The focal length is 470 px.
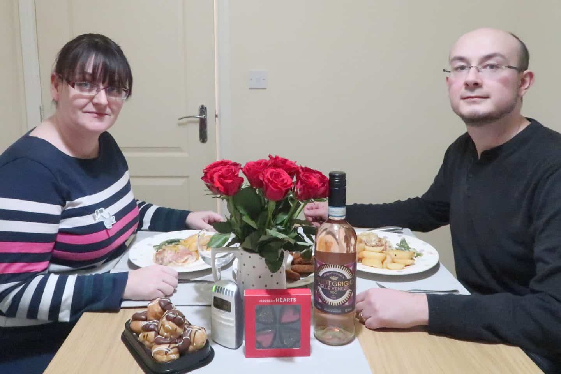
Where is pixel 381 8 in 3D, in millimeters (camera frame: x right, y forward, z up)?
(556, 2605, 987)

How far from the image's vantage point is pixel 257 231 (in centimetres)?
88

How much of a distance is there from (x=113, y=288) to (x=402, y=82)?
6.98ft

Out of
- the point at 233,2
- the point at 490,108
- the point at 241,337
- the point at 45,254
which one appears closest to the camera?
the point at 241,337

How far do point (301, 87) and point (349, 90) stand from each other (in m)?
0.27

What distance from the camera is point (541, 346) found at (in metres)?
0.92

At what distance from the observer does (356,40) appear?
104 inches

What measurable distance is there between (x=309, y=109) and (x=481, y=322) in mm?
1945

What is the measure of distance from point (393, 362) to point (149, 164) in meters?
2.16

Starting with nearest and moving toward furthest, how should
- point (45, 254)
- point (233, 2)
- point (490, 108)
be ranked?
point (45, 254), point (490, 108), point (233, 2)

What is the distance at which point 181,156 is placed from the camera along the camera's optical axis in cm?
272

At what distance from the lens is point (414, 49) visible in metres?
2.65

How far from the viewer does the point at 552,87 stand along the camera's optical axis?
2213 mm

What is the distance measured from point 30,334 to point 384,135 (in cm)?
211

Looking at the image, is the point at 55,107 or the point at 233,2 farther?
the point at 233,2

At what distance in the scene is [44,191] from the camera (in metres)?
1.06

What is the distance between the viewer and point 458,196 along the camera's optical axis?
1413mm

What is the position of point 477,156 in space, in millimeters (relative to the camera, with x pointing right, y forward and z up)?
(588, 1408, 91)

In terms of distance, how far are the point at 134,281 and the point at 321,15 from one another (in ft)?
6.65

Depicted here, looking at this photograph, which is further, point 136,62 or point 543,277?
point 136,62

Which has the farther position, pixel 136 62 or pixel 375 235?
pixel 136 62

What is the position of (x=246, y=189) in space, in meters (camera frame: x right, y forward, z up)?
(-0.06, 0.88, -0.01)

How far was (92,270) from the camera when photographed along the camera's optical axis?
124 centimetres
